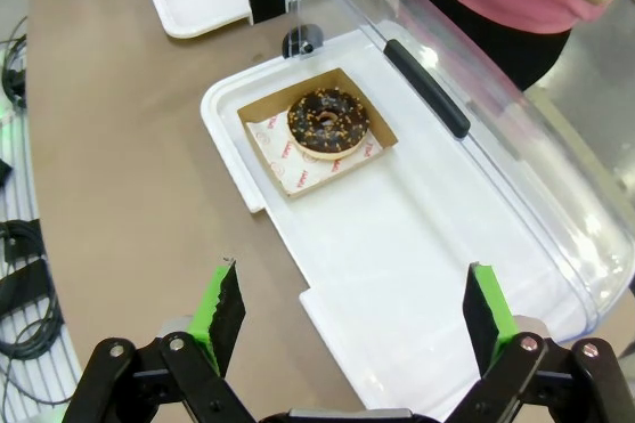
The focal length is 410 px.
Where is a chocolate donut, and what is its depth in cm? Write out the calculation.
Location: (327, 120)
Edges: (295, 140), (363, 106)
Size in pixels = sqrt((363 - 295)^2 + (140 - 106)^2) = 76 px
Actual size: about 9.0 cm
Depth = focal length * actual size / size in pixels = 410 * 9.0 / 76 = 48.6 cm
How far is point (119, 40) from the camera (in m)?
0.568
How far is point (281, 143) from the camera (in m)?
0.482
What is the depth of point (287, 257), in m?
0.424
